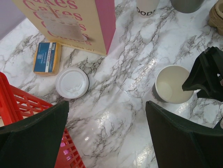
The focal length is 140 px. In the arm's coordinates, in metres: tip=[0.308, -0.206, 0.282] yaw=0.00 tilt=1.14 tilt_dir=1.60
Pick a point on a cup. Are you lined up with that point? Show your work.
Cup: at (173, 84)
Going straight down, the gripper lands at: (116, 115)
Offset right in the picture ≈ 0.157 m
Offset up in the picture ≈ 0.077 m
Picture right, in the arm's axes = (cos(yaw), sin(yaw)) = (cos(0.00), sin(0.00)) = (1.000, 0.000)
Picture up, in the arm's axes = (-sin(yaw), cos(yaw)) = (0.000, 1.000)
Move = offset right × picture right + offset up × picture up = 0.157 × (1.000, 0.000) + 0.077 × (0.000, 1.000) = (0.157, 0.077) m
Goal = tip + move = (0.308, -0.206) + (0.157, 0.077) = (0.465, -0.129) m
Length of the move = √(0.157² + 0.077²) = 0.175 m
Lined up (within 0.02 m)? 0.175 ≥ 0.02, so no
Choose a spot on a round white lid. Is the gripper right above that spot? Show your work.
Round white lid: at (72, 83)
Going straight down, the gripper lands at: (116, 115)
Offset right in the picture ≈ -0.128 m
Offset up in the picture ≈ 0.090 m
Picture right, in the arm's axes = (cos(yaw), sin(yaw)) = (cos(0.00), sin(0.00)) = (1.000, 0.000)
Picture up, in the arm's axes = (-sin(yaw), cos(yaw)) = (0.000, 1.000)
Move = offset right × picture right + offset up × picture up = -0.128 × (1.000, 0.000) + 0.090 × (0.000, 1.000) = (-0.128, 0.090) m
Goal = tip + move = (0.308, -0.206) + (-0.128, 0.090) = (0.180, -0.116) m
Length of the move = √((-0.128)² + 0.090²) = 0.156 m
Lined up (within 0.02 m)? 0.156 ≥ 0.02, so no
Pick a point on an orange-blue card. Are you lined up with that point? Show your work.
Orange-blue card: at (47, 57)
Going straight down, the gripper lands at: (116, 115)
Offset right in the picture ≈ -0.215 m
Offset up in the picture ≈ 0.174 m
Picture right, in the arm's axes = (cos(yaw), sin(yaw)) = (cos(0.00), sin(0.00)) = (1.000, 0.000)
Picture up, in the arm's axes = (-sin(yaw), cos(yaw)) = (0.000, 1.000)
Move = offset right × picture right + offset up × picture up = -0.215 × (1.000, 0.000) + 0.174 × (0.000, 1.000) = (-0.215, 0.174) m
Goal = tip + move = (0.308, -0.206) + (-0.215, 0.174) = (0.093, -0.032) m
Length of the move = √((-0.215)² + 0.174²) = 0.277 m
Lined up (within 0.02 m)? 0.277 ≥ 0.02, so no
